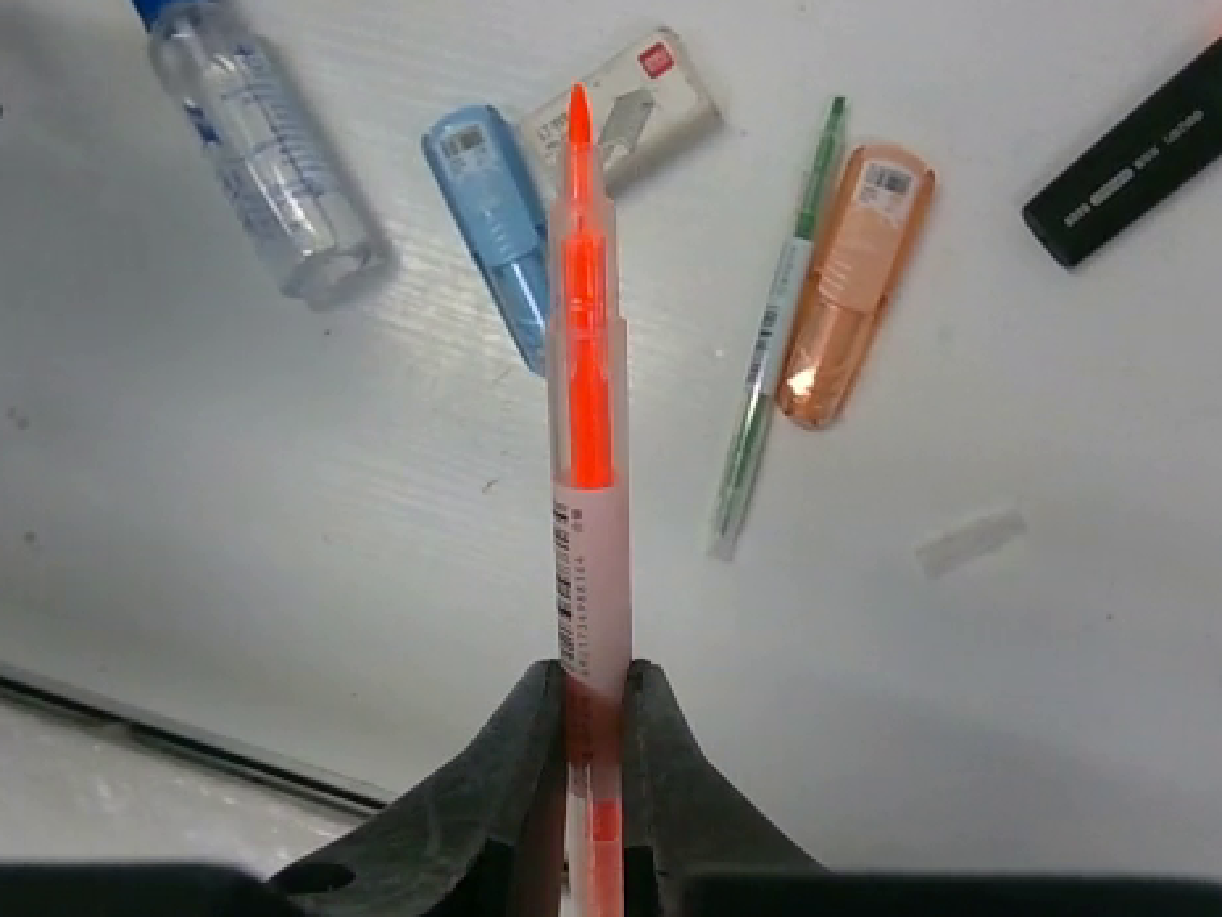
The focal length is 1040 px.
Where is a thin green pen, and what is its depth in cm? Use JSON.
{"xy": [799, 251], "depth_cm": 31.8}
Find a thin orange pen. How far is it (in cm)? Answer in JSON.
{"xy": [588, 330], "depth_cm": 12.3}
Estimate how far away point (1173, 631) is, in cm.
32.1
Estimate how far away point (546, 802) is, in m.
0.09
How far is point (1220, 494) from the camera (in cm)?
31.7
